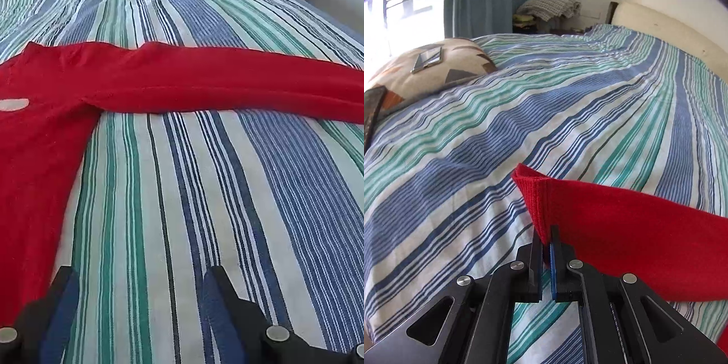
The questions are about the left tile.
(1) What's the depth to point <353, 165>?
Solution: About 8.0 in.
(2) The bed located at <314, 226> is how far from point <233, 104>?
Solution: About 5.3 in.
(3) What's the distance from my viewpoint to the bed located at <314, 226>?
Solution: About 7.0 in.
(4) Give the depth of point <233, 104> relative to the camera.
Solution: About 10.6 in.
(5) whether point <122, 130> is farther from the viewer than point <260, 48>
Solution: No.
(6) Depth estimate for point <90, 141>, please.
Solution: About 10.3 in.
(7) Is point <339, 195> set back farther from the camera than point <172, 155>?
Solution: No.
